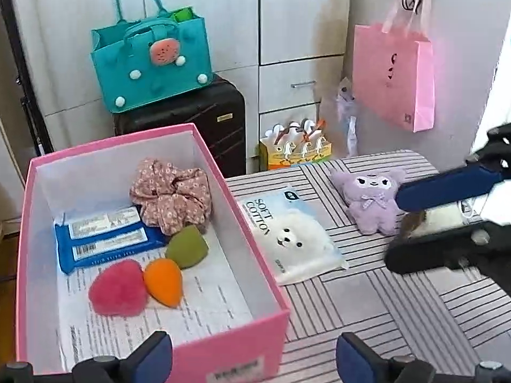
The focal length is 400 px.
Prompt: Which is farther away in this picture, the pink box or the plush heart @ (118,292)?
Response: pink box

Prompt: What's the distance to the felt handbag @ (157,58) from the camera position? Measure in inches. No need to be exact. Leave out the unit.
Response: 35

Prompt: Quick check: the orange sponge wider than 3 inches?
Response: No.

